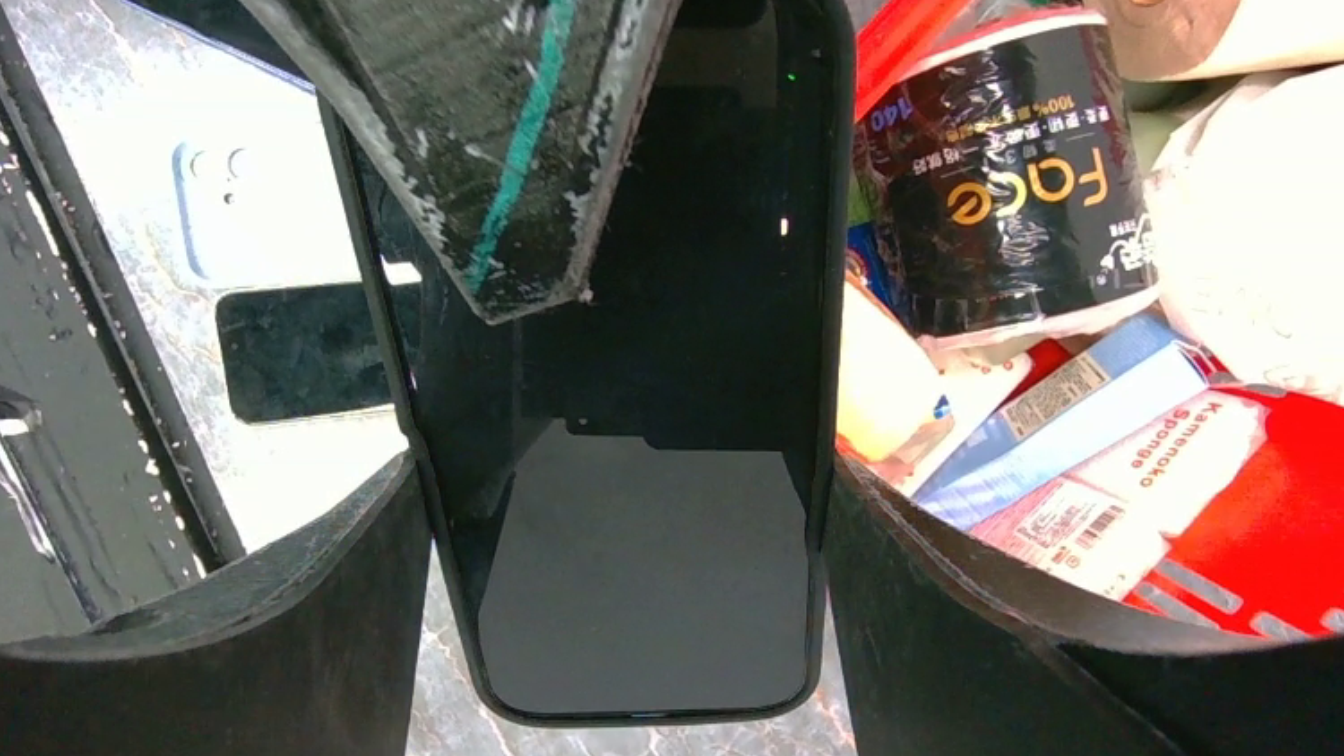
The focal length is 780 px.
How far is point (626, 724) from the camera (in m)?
0.172
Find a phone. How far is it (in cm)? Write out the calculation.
Location: (620, 420)
Opposite edges: (404, 418), (840, 312)
Size in the image = √((840 − 404)² + (418 − 312)²) = 449 px
Real size ≈ 7.5 cm
Depth = focal length × real size / size in the image = 780 × 7.5 / 449 = 13.0 cm
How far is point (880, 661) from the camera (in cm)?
11.0
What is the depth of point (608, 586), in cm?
15.2
